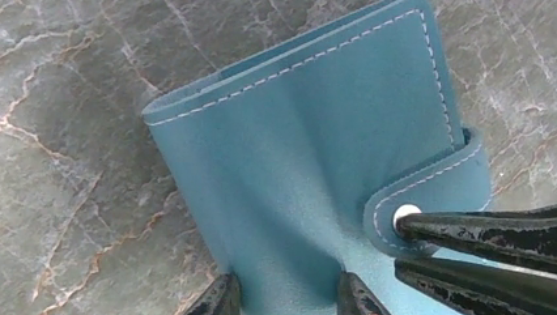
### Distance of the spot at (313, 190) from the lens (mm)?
Approximately 137 mm

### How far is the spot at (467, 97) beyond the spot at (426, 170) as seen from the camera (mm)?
Approximately 29 mm

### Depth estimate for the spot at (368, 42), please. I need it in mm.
Approximately 133 mm

